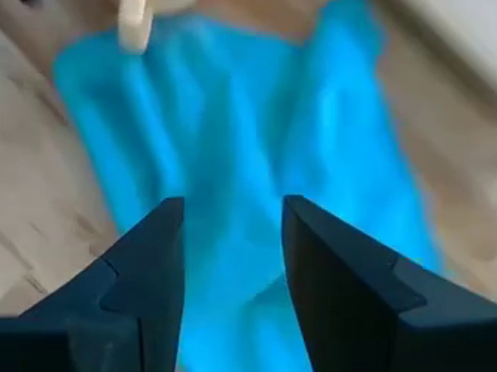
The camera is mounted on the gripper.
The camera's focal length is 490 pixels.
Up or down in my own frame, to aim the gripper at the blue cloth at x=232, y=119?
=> down
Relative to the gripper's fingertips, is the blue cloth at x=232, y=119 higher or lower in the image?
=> higher
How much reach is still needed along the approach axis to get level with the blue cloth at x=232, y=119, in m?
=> 0.213
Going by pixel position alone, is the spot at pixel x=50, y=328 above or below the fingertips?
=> below
